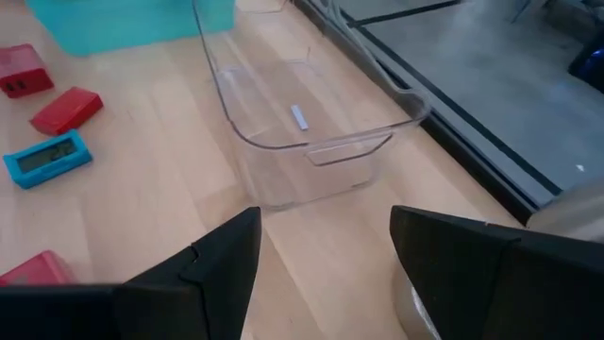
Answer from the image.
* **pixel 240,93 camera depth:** 39.5 cm
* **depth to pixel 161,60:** 41.6 cm
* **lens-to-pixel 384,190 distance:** 32.9 cm
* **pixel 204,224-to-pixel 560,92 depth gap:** 171.4 cm
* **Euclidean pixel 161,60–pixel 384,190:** 33.8 cm
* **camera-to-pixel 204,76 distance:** 40.7 cm
